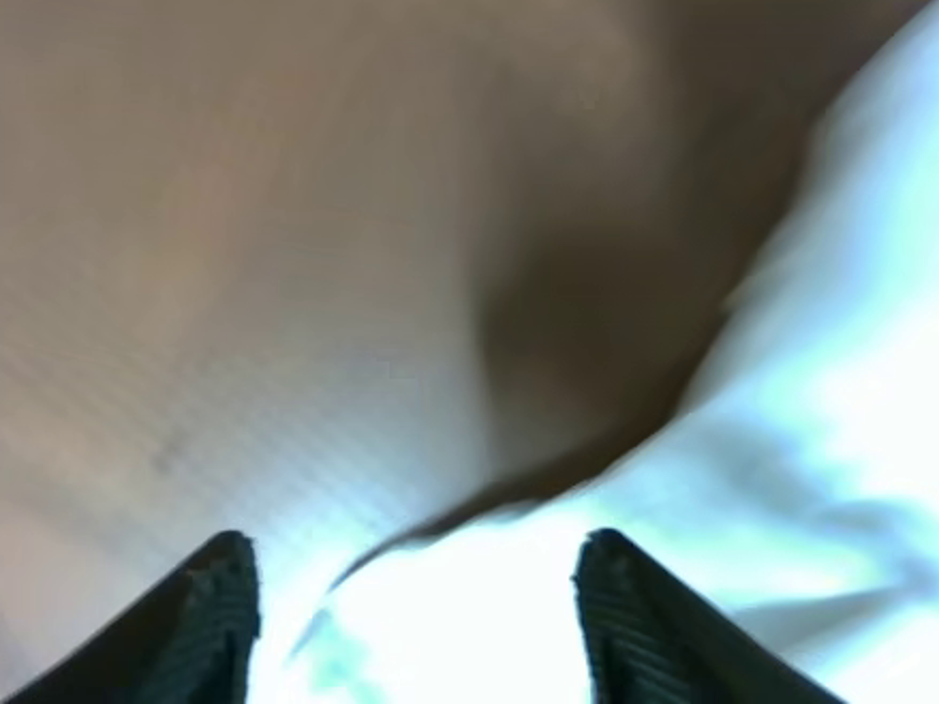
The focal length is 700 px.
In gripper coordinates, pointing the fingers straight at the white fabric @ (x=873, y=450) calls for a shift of 12.3 cm to the right and 4.1 cm down.
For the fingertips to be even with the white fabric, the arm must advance 8.1 cm.
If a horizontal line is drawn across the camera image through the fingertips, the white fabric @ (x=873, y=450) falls above it.
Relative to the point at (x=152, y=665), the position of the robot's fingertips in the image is higher.
